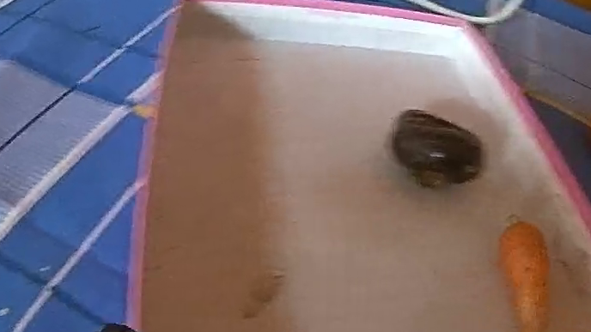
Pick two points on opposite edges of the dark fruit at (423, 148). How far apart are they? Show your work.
True size ~ 4.4 cm
Endpoints: (391, 135), (480, 171)
Apparent size = sqrt((480 - 391)**2 + (171 - 135)**2) = 96 px
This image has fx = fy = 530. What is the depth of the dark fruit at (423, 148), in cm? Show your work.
Depth = focal length * true size / apparent size = 530 * 4.4 / 96 = 24.3 cm
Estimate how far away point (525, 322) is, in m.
0.205
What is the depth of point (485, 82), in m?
0.312
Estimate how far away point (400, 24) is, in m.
0.331
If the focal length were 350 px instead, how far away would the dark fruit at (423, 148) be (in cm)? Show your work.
Depth = focal length * true size / apparent size = 350 * 4.4 / 96 = 16.0 cm
